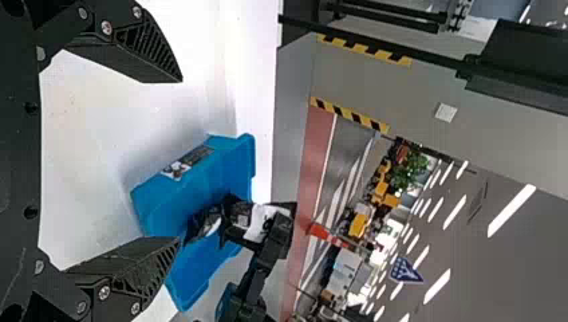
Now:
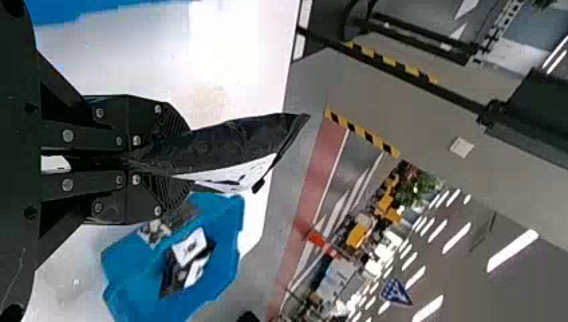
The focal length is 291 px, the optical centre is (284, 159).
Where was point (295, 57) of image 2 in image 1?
[274, 46]
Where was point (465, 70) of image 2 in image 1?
[439, 38]
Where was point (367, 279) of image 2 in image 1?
[375, 269]
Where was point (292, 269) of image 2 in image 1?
[300, 267]
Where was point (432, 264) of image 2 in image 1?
[435, 242]
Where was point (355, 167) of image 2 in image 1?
[346, 156]
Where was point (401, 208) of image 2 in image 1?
[397, 194]
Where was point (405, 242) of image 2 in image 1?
[406, 226]
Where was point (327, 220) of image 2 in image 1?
[327, 212]
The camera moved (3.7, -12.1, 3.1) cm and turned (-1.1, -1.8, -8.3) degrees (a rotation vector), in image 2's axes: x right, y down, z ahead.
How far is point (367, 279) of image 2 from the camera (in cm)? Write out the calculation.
Match in image 1: (375, 269)
Lens distortion: small
With the camera's turn undone = (375, 269) rotated by (1.1, 1.8, 8.3) degrees = (368, 276)
Shift in y = 276 - 279 = -3 px, too small to triangulate
Estimated depth ≈ 825.3 cm
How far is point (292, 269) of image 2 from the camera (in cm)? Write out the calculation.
Match in image 1: (300, 267)
Lens distortion: small
With the camera's turn undone = (300, 267) rotated by (1.1, 1.8, 8.3) degrees = (294, 263)
Shift in y = 263 - 269 = -6 px, too small to triangulate
Estimated depth ≈ 584.2 cm
